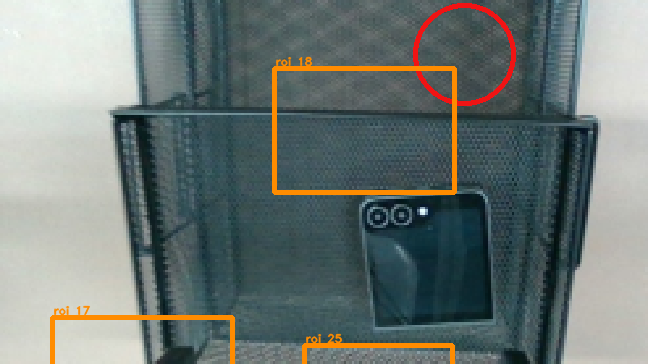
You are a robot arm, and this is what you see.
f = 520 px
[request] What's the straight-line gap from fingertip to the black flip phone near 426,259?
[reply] roughly 133 millimeters
